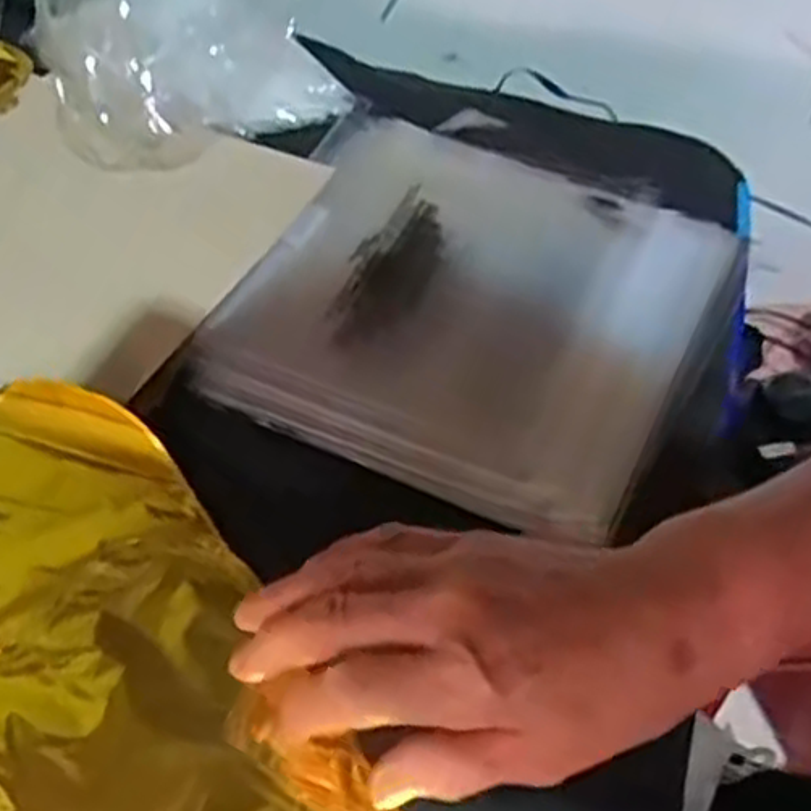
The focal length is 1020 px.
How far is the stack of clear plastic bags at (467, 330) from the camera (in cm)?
52.2
